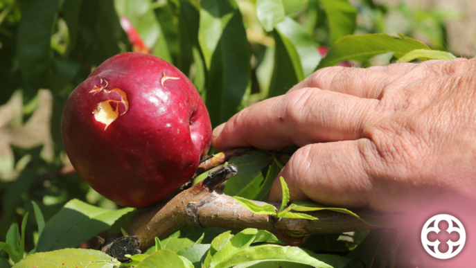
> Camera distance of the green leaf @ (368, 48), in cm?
24.3
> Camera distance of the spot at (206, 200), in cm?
19.1
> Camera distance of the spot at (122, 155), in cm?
18.3
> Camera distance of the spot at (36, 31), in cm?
28.9
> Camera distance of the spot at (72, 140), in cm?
18.7
